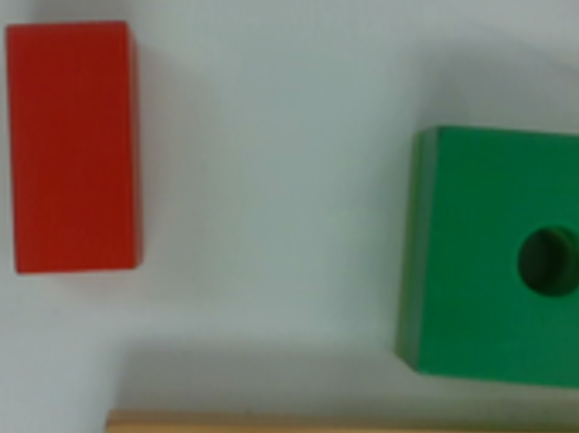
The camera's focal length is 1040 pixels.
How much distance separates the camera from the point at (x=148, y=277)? The point at (x=148, y=277) sits about 0.276m away.
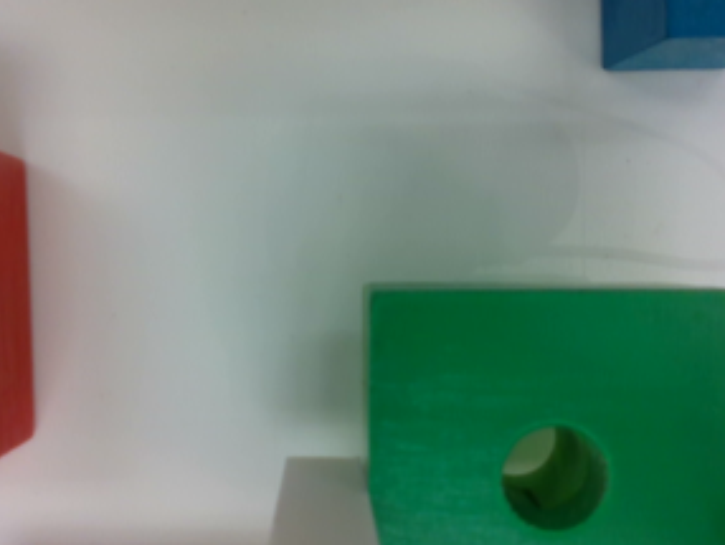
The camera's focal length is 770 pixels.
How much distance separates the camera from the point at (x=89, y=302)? The point at (x=89, y=302) sits about 0.168m away.
